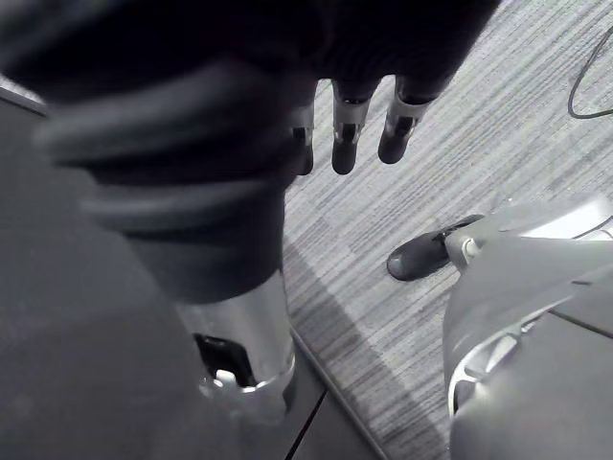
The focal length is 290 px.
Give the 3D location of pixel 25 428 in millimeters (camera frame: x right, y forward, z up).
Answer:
(-126, 131, -87)

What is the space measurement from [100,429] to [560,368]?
20.5 centimetres

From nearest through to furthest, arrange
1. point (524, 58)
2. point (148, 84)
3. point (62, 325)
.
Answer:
point (148, 84) → point (62, 325) → point (524, 58)

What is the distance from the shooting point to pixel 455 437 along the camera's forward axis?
0.316ft

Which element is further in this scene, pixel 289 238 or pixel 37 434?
pixel 289 238

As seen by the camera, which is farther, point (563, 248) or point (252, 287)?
point (563, 248)

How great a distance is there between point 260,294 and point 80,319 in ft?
0.620

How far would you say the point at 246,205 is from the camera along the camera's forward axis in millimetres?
55

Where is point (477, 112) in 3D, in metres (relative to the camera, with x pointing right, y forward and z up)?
(0.327, 0.529, 0.232)

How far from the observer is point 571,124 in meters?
0.485

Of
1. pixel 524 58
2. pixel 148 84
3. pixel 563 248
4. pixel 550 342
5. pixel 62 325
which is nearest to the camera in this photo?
pixel 148 84

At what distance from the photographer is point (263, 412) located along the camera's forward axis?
0.118m

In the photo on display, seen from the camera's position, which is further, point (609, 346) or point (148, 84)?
point (609, 346)

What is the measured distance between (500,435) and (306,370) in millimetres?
354

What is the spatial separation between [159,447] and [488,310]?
0.637ft

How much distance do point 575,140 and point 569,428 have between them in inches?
24.32

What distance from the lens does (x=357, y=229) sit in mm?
586

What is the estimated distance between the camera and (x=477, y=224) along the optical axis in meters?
0.340

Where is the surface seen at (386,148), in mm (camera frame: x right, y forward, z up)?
(48, 157, 50)

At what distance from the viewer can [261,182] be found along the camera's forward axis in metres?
0.055

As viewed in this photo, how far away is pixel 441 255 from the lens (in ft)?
1.732

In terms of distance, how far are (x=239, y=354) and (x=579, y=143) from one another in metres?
0.663

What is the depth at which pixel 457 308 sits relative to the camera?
15.0 centimetres
